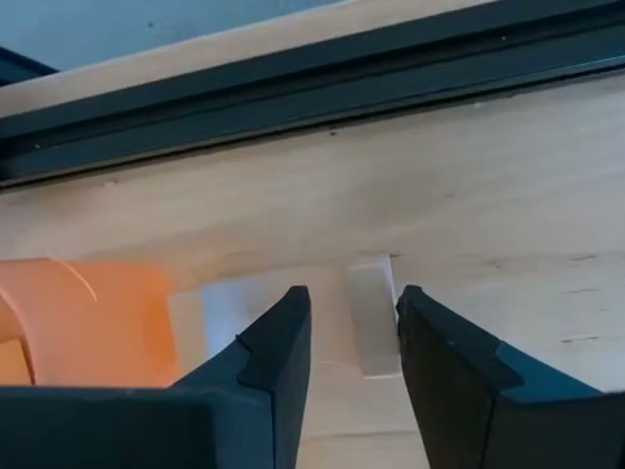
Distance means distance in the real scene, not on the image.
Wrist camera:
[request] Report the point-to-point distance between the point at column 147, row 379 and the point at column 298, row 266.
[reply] 57mm
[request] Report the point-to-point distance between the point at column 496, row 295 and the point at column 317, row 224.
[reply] 61mm
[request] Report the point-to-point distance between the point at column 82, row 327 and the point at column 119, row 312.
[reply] 15mm
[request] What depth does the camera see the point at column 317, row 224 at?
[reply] 140mm
